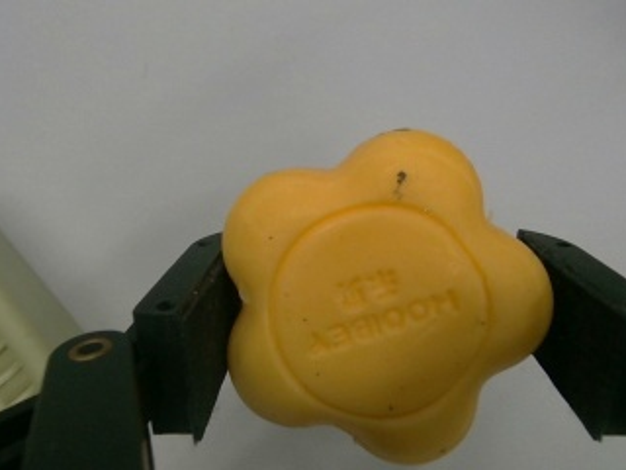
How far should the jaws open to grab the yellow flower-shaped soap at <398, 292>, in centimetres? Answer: The yellow flower-shaped soap at <398, 292>: about 5.2 centimetres.
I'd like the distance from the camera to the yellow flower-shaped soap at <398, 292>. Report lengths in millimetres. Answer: Looks like 68 millimetres.
